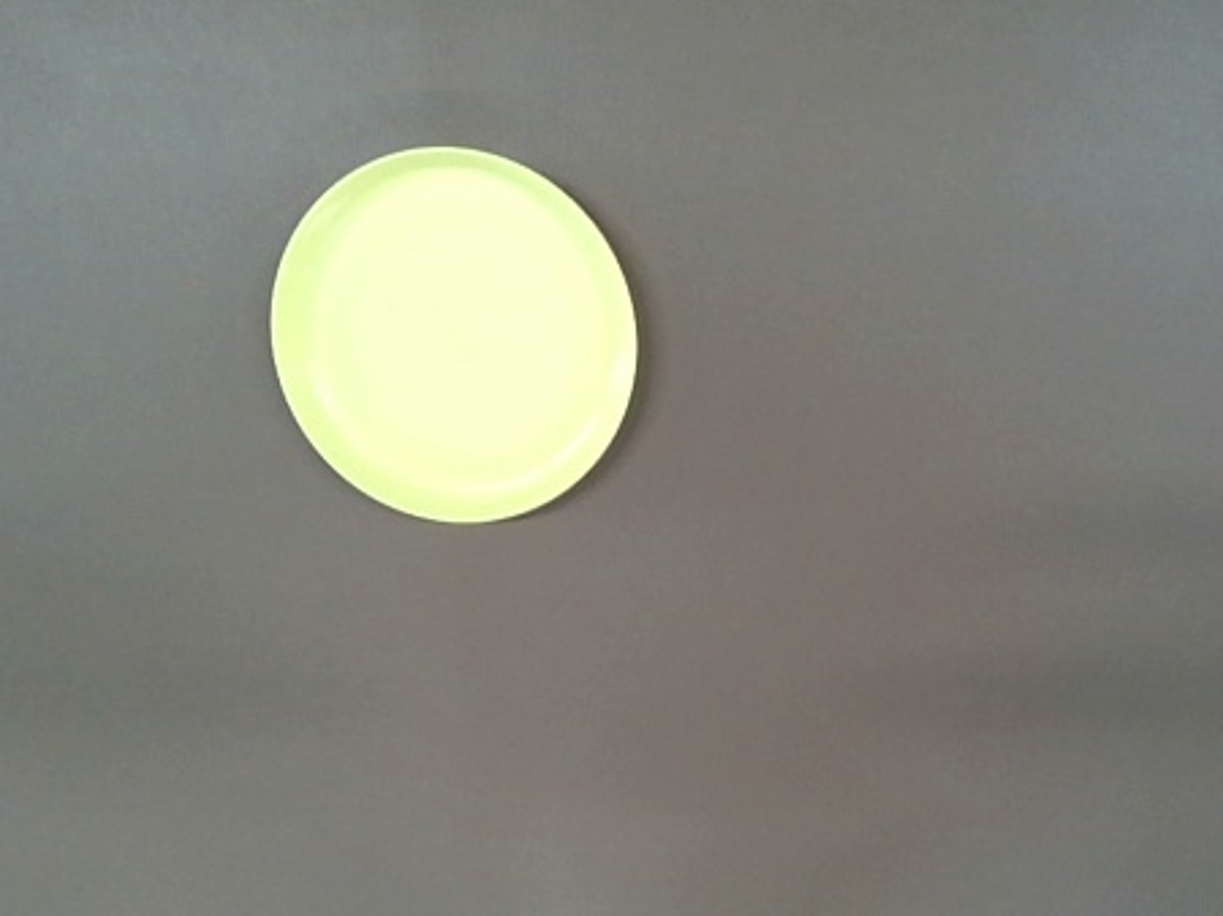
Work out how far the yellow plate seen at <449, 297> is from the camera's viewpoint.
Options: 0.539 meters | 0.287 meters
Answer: 0.539 meters
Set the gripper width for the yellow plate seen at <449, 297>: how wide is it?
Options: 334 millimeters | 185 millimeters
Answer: 185 millimeters
